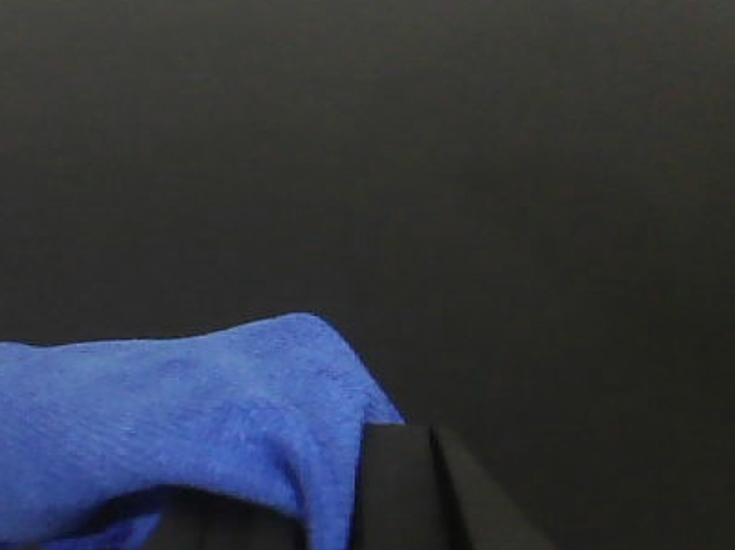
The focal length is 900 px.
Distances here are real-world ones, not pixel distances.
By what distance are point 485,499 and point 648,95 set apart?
0.455 metres

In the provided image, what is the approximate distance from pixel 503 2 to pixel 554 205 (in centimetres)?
19.8

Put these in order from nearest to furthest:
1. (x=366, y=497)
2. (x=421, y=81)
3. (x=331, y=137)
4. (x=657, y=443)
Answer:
(x=366, y=497)
(x=657, y=443)
(x=331, y=137)
(x=421, y=81)

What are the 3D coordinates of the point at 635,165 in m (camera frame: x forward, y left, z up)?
(0.462, -0.134, 0.055)

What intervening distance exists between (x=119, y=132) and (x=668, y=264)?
260 millimetres

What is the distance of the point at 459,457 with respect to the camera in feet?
0.343

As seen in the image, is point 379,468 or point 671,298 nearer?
point 379,468

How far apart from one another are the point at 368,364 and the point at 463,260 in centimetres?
7.6

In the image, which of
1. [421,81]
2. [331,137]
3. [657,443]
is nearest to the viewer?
[657,443]

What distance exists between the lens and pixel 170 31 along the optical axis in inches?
19.70

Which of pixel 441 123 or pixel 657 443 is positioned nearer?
pixel 657 443

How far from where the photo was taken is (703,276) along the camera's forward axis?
407 mm

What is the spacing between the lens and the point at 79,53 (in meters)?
0.475

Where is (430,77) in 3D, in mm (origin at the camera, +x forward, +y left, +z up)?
(499, -35, 108)

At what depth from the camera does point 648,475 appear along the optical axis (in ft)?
1.072

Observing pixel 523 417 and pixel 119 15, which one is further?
pixel 119 15

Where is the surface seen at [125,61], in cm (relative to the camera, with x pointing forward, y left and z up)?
(47.4, 12.8, 11.3)

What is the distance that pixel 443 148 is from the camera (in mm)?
453

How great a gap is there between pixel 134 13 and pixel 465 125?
0.200 metres

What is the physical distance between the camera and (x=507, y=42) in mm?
537

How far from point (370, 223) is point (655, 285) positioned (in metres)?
0.125

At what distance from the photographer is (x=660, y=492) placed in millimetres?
322

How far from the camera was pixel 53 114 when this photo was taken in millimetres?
435
